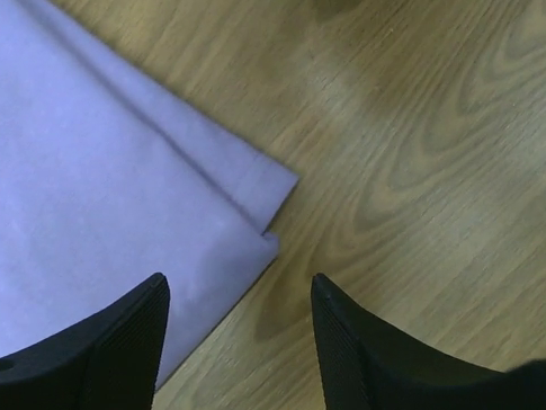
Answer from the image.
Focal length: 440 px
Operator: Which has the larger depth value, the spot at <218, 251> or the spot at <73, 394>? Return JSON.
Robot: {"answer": "spot at <218, 251>"}
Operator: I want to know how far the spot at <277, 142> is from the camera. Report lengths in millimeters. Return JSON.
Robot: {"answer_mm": 188}
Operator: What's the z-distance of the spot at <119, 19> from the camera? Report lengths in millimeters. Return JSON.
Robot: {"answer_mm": 196}
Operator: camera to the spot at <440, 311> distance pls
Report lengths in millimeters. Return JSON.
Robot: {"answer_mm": 181}
